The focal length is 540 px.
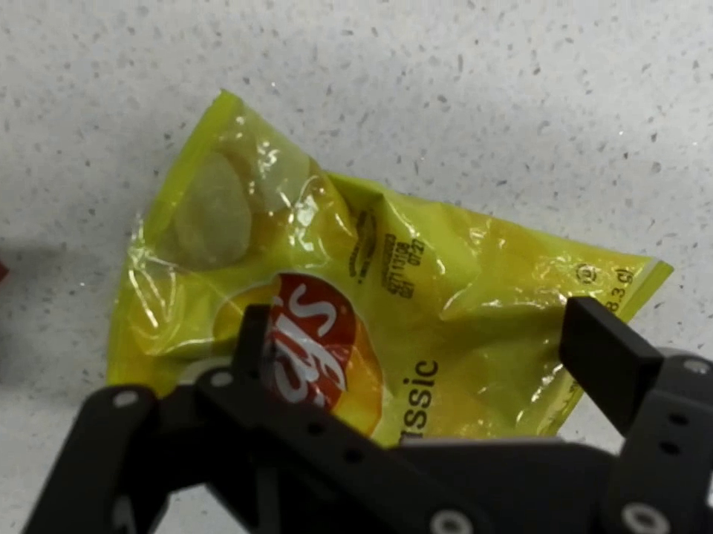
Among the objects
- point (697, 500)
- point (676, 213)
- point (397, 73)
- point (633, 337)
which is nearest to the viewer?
point (697, 500)

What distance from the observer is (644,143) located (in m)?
0.180

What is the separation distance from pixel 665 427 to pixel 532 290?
0.078 metres

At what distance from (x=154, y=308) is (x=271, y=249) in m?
0.036

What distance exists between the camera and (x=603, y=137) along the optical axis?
0.179 meters

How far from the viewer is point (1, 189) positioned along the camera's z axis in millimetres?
171

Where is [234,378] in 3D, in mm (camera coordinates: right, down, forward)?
(-25, 23, 108)

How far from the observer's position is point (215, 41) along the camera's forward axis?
6.23 inches

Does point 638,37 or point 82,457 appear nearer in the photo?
point 82,457

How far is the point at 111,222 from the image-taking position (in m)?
0.178

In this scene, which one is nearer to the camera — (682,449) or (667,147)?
(682,449)

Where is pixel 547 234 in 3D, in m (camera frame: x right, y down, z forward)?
(0.061, -0.010, 0.179)

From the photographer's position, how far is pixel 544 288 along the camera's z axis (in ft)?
0.552

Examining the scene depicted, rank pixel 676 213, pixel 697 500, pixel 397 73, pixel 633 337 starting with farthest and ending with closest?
pixel 676 213 → pixel 397 73 → pixel 633 337 → pixel 697 500

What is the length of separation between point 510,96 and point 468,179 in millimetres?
28

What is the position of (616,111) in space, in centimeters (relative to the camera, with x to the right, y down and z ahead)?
(8.1, -4.9, 17.5)

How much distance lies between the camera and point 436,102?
0.559 feet

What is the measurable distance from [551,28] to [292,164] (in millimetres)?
87

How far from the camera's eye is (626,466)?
8.1 centimetres

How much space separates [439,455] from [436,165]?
10.8 centimetres

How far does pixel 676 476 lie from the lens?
0.259 feet

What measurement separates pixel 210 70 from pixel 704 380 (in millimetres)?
147

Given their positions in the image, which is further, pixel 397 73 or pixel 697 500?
pixel 397 73
